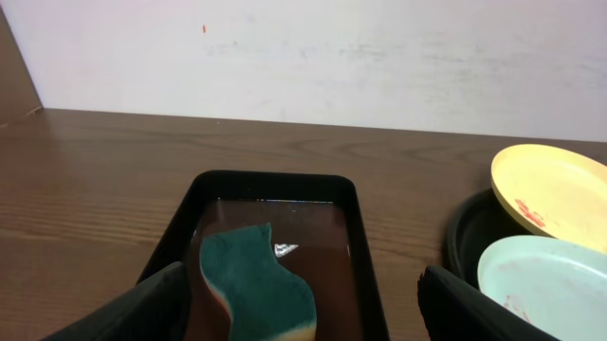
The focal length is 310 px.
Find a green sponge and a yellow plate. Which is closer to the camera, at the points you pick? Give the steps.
Green sponge: at (264, 296), depth: about 24.1 cm
Yellow plate: at (548, 180), depth: about 41.2 cm
Depths: 24.1 < 41.2
Answer: green sponge
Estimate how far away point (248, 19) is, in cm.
50.1
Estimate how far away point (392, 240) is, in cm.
34.5
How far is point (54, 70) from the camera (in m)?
0.562
